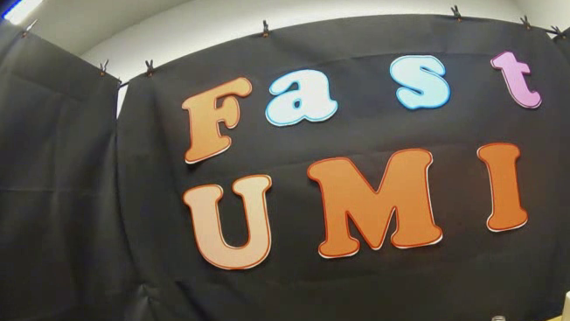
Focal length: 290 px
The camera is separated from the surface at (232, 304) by 744 mm.
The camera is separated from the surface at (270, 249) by 732 mm.
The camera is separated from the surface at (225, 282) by 761 mm.
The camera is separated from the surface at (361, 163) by 693 mm.
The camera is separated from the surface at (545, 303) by 444 mm.
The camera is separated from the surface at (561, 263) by 457 mm.
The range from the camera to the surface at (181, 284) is 809 mm.
